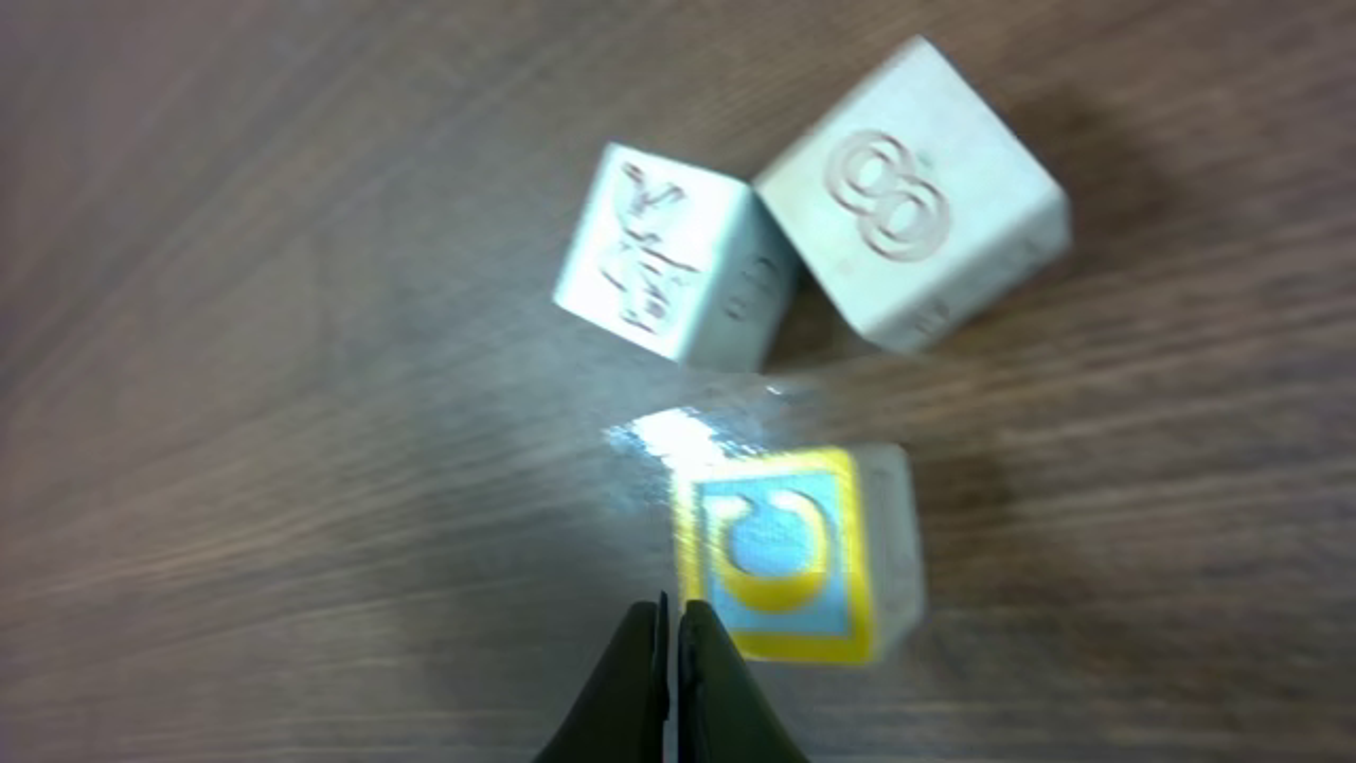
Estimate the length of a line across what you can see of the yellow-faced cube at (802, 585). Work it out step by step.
Actual span ≈ 2.8 cm
Opposite edges: (786, 454), (811, 660)
Span in the image = √((811 - 786)² + (660 - 454)²) = 208 px
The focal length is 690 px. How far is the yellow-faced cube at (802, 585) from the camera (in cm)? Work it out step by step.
Depth = focal length × actual span / span in the image = 690 × 2.8 / 208 = 9.3 cm
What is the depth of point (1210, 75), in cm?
9.9
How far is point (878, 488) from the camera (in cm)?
10.2
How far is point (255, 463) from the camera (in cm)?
23.2
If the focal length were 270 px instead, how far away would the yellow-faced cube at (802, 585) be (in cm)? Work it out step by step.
Depth = focal length × actual span / span in the image = 270 × 2.8 / 208 = 3.6 cm
